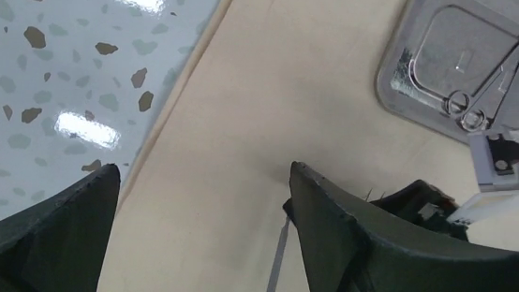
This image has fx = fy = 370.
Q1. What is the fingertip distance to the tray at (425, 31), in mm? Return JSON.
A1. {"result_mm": 325}

